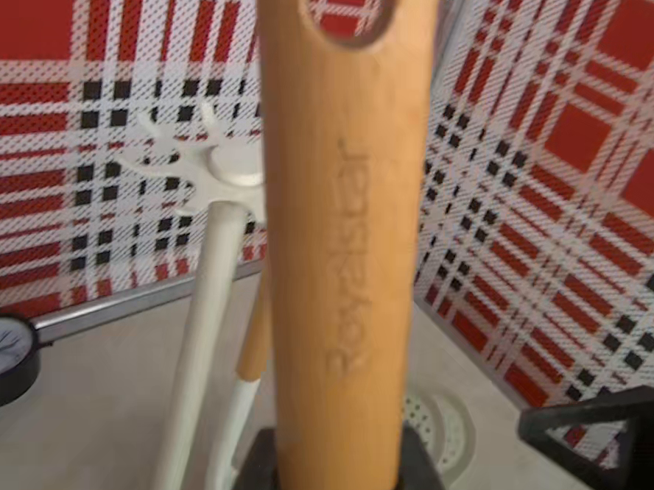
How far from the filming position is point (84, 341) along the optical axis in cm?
61.2

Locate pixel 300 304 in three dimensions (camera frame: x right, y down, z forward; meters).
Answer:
(-0.003, 0.006, 0.062)

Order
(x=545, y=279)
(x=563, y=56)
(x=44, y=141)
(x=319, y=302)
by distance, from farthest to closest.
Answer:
(x=545, y=279) > (x=563, y=56) > (x=44, y=141) > (x=319, y=302)

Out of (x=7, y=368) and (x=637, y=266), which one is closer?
(x=7, y=368)

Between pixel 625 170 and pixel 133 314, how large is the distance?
0.654m

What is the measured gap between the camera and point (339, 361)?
65mm

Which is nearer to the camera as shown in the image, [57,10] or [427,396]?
[57,10]

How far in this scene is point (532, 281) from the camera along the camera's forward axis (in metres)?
0.758

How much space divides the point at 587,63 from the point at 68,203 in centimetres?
66.6

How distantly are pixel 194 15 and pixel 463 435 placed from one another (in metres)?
0.547

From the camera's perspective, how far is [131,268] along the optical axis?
0.710 metres

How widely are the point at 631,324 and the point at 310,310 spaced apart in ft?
2.406

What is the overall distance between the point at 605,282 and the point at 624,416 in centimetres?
45.0

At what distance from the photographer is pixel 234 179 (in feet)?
0.695

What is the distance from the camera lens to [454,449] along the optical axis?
0.615 meters

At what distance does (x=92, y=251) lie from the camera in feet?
2.137

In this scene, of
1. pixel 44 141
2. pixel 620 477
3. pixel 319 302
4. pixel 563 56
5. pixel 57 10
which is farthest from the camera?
pixel 563 56

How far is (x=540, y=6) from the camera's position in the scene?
0.647 meters

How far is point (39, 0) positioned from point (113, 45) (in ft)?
0.257

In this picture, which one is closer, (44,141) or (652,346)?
(44,141)

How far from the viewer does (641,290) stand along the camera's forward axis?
2.131 feet

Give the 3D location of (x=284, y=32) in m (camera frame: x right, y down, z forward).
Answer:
(-0.004, -0.020, 0.048)

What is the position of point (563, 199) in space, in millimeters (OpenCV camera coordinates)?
(333, -63, 691)
